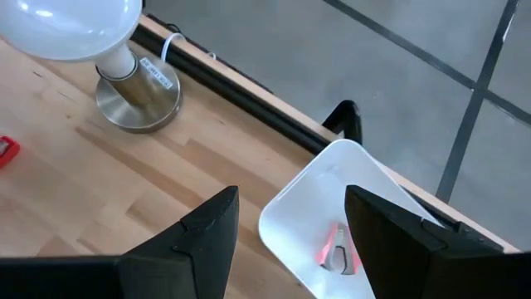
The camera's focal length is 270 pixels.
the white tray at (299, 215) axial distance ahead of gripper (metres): 0.178
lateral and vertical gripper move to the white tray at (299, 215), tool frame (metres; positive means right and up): 0.024, -0.132
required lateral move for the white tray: right
